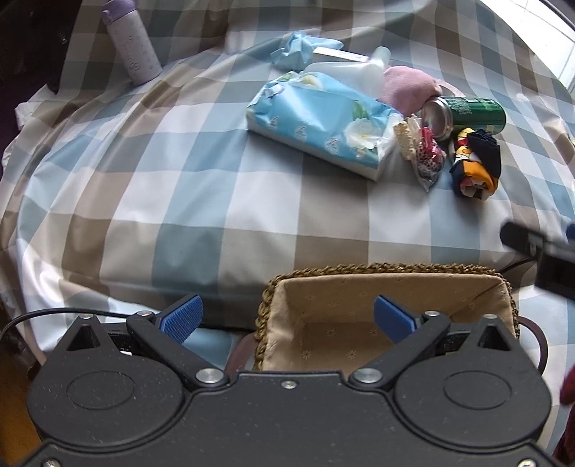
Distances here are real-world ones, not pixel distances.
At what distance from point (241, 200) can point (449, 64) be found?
495mm

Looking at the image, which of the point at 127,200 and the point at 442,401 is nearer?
the point at 442,401

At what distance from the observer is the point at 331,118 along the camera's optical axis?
0.723 ft

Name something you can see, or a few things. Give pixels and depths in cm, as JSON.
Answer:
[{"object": "white plastic bottle", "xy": [352, 72], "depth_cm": 23.3}, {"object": "woven basket", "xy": [388, 272], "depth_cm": 20.0}, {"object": "navy-and-orange folded cloth", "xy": [476, 163], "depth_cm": 20.8}, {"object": "crumpled blue cloth", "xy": [298, 49], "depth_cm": 32.9}, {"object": "blue tissue pack", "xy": [318, 124], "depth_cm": 22.3}, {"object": "lilac flask", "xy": [131, 43], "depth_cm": 31.2}]

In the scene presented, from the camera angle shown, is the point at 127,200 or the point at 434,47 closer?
the point at 127,200

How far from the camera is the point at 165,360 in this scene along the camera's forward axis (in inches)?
2.47

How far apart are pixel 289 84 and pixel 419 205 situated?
0.18m

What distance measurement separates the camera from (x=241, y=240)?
22.2cm

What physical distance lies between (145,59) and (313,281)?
0.47 metres

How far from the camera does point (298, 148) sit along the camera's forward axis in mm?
260

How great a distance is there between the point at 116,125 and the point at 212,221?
0.728ft

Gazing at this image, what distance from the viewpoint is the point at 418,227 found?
0.738 ft

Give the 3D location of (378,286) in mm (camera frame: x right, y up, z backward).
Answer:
(71, -42, -204)

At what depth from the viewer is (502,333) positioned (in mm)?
64

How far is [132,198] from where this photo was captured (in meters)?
0.24

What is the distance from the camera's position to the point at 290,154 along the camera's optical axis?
10.27 inches

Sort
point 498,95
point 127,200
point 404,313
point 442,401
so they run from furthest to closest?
point 498,95 > point 127,200 > point 404,313 > point 442,401

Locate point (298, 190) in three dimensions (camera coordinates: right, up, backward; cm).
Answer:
(0.8, 4.0, -24.2)
